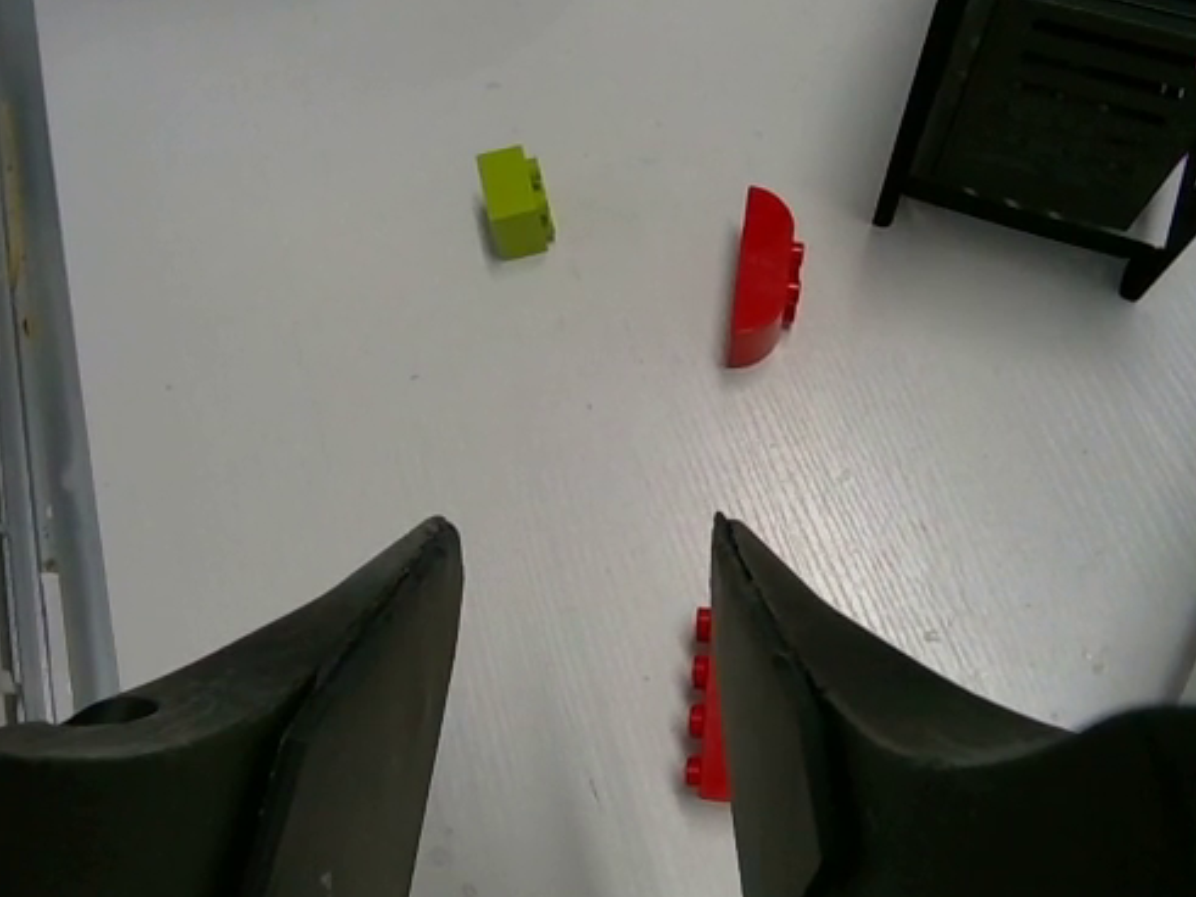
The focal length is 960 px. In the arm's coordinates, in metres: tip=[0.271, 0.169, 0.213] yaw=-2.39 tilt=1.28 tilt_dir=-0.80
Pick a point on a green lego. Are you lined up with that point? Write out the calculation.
Green lego: at (512, 179)
Spot straight below the gripper: (632, 699)
Offset right in the picture ≈ -0.047 m
Offset up in the picture ≈ 0.194 m
Picture right, in the arm's axes = (cos(yaw), sin(yaw)) = (cos(-2.39), sin(-2.39)) = (-0.731, -0.683)
Picture up, in the arm's axes = (-sin(yaw), cos(yaw)) = (0.683, -0.731)
Move = offset right · picture right + offset up · picture up = -0.047 · (-0.731, -0.683) + 0.194 · (0.683, -0.731) = (0.167, -0.110) m
Target = tip + move = (0.271, 0.169) + (0.167, -0.110) = (0.438, 0.059) m
Length of the move = √(0.167² + (-0.110)²) = 0.200 m
Lined up (within 0.02 m)? 0.200 ≥ 0.02, so no
